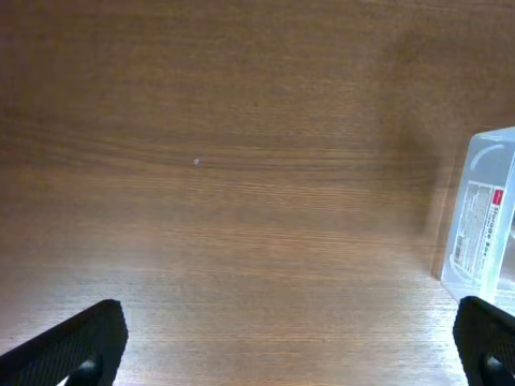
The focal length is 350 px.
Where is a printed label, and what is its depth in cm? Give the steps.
Location: (471, 251)
Opposite edges: (467, 273), (486, 185)
Size in pixels = √((486 - 467)² + (273 - 185)²) = 90 px
Physical size ≈ 7.8 cm
Distance = focal length · physical size / size in pixels = 350 · 7.8 / 90 = 30.3 cm
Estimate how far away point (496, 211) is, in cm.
26.8
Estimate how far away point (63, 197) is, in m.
0.346
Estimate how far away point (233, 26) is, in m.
0.329
